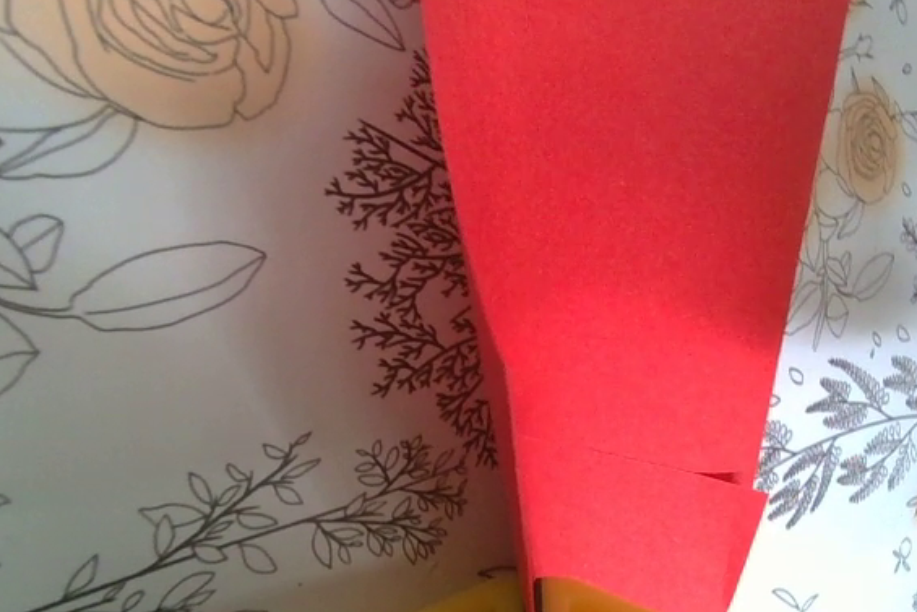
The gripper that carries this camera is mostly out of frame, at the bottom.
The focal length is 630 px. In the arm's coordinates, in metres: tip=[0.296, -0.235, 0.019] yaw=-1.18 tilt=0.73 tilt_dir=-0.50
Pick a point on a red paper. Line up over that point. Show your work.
Red paper: pixel (630, 262)
Spot straight below the gripper: (511, 595)
Offset right in the picture ≈ 0.020 m
Offset up in the picture ≈ 0.052 m
Picture right, in the arm's axes = (cos(yaw), sin(yaw)) = (cos(-1.18), sin(-1.18)) = (0.381, -0.925)
Picture up, in the arm's axes = (-sin(yaw), cos(yaw)) = (0.925, 0.381)
Move = offset right × picture right + offset up × picture up = 0.020 × (0.381, -0.925) + 0.052 × (0.925, 0.381) = (0.056, 0.001) m
New position = tip + move = (0.296, -0.235) + (0.056, 0.001) = (0.352, -0.234) m
Distance to move = √(0.056² + 0.001²) = 0.056 m
Lined up to begin with (within 0.02 m)? 0.056 ≥ 0.02, so no
